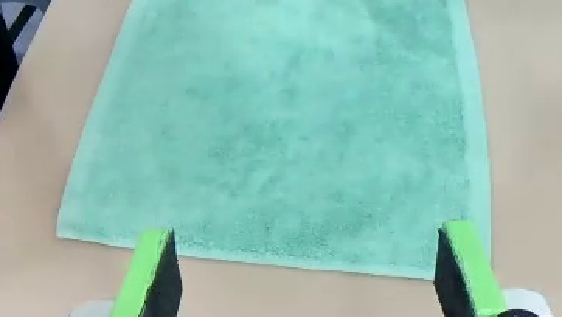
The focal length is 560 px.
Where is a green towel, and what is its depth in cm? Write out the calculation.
Location: (286, 114)
Endpoints: (94, 104), (483, 126)
Size in pixels = √((483 - 94)² + (126 - 104)²) = 390 px
True size ≈ 34.8 cm
Distance from the camera = focal length · true size / size in pixels = 560 · 34.8 / 390 = 50.0 cm
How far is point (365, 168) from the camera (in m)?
0.46
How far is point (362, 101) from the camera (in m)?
0.49
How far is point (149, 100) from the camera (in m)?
0.49
